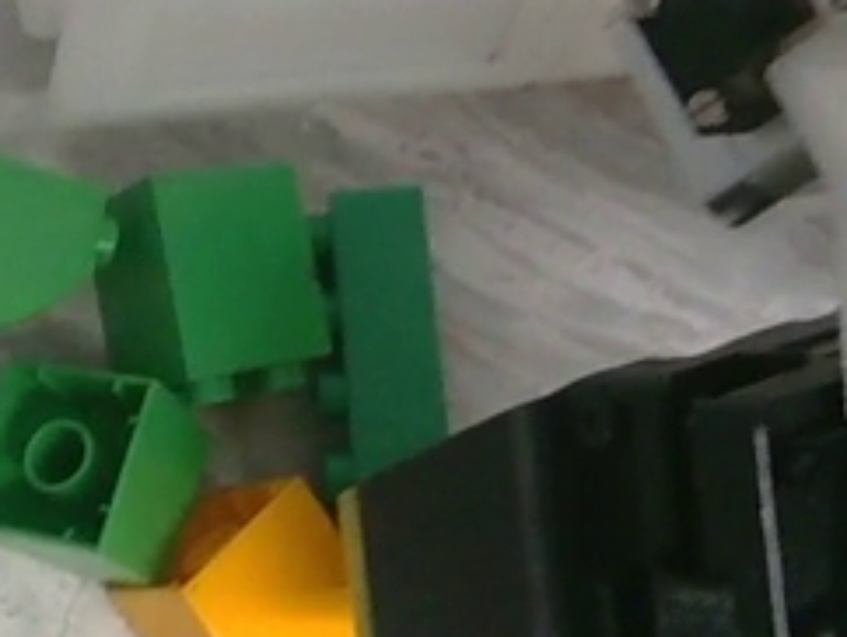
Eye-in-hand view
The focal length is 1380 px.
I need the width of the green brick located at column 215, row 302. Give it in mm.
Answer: Roughly 41 mm
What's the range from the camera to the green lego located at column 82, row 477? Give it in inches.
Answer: Roughly 9.5 in
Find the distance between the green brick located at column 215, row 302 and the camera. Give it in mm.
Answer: Roughly 252 mm
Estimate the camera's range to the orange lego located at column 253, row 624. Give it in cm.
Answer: Roughly 24.2 cm
